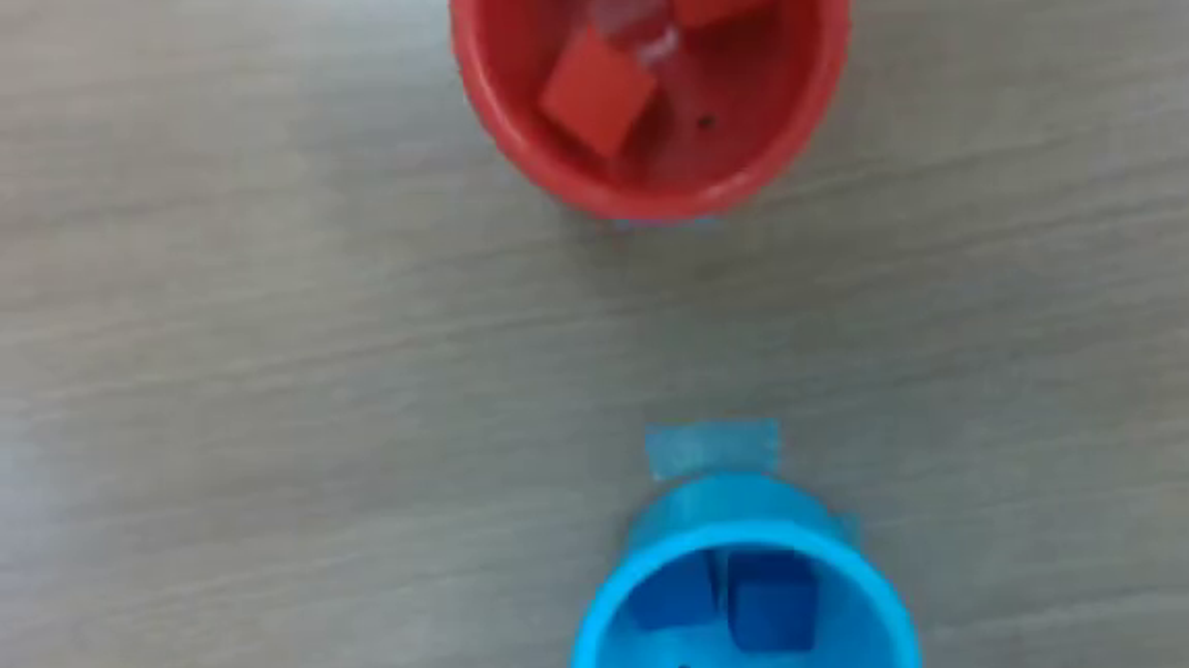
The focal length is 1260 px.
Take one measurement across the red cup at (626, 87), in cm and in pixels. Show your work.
Real size ≈ 9.0 cm
Edges: (466, 87), (834, 87)
Size in the image = 834 - 466 = 368 px
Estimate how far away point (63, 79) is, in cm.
38.3
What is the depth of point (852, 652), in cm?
40.7
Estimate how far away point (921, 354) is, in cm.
40.6
